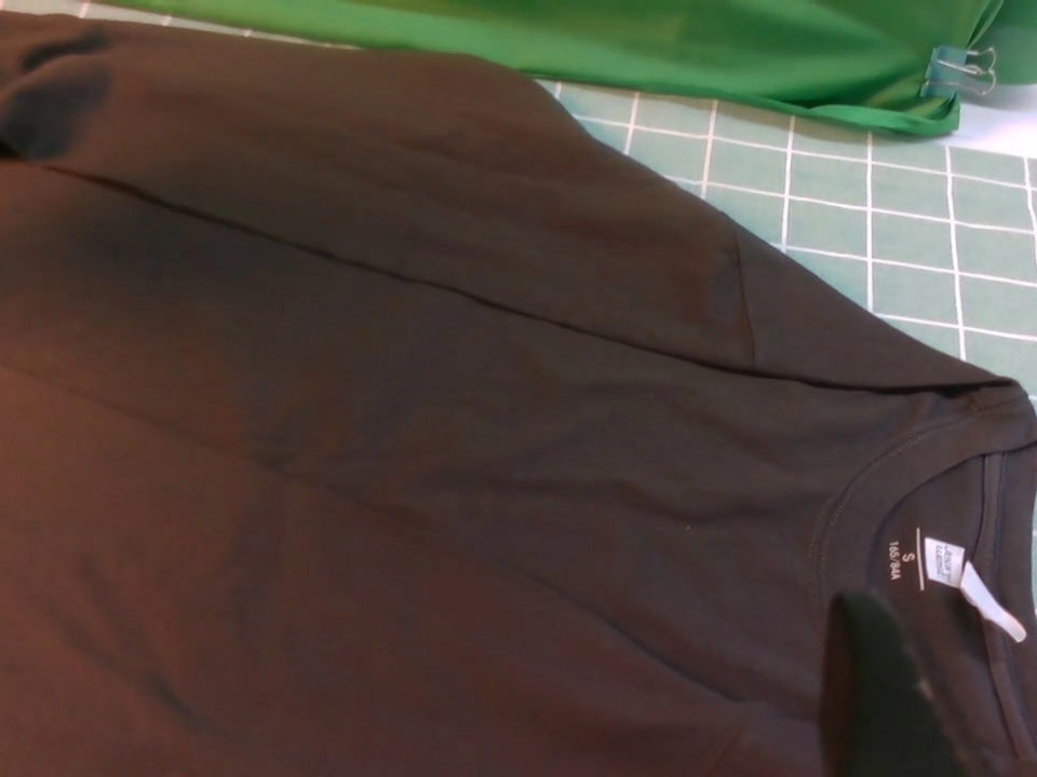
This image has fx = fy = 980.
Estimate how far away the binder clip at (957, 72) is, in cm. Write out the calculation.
Real size ≈ 4.2 cm
Opposite edges: (926, 72), (995, 72)
Size in the image = 995 - 926 = 69 px
Distance from the camera = focal length × real size / size in the image = 980 × 4.2 / 69 = 59.7 cm
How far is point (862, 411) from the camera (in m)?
0.482
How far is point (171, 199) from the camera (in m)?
0.519
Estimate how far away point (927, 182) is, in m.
0.589
